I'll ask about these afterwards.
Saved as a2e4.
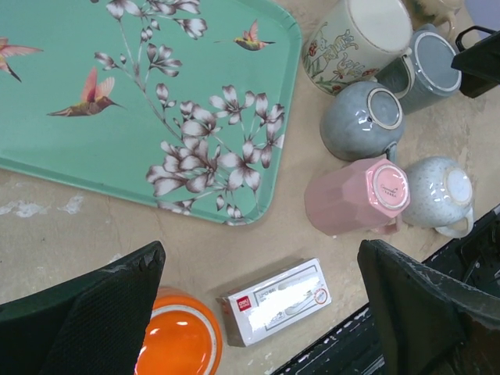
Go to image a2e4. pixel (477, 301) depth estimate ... 0.076 m
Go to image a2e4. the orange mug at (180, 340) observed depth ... 0.263 m
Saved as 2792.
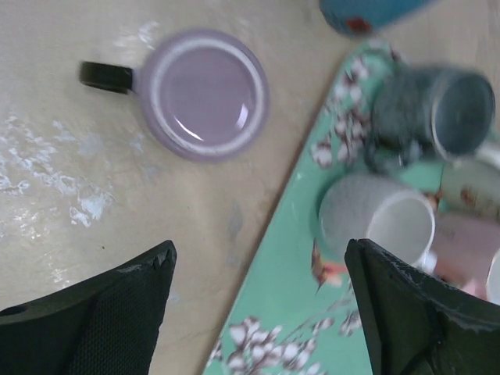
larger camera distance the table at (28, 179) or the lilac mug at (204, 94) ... the table
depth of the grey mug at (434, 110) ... 0.262 m
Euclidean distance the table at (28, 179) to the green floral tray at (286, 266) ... 0.237 m
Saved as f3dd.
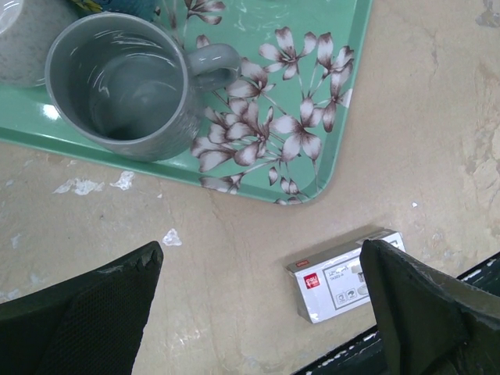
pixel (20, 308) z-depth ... 0.086 m
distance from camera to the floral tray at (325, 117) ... 0.333 m
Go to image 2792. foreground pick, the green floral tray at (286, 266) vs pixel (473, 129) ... pixel (473, 129)
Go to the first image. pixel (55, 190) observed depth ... 0.334 m
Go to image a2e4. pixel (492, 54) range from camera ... 0.286 m
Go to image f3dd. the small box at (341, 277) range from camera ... 0.304 m
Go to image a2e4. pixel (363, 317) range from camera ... 0.412 m
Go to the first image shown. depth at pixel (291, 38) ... 0.462 m
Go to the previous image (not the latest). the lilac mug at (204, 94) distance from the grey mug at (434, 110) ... 0.187 m
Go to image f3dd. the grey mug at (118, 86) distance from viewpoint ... 0.313 m
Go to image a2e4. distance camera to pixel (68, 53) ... 0.361 m
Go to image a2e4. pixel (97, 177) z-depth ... 0.345 m
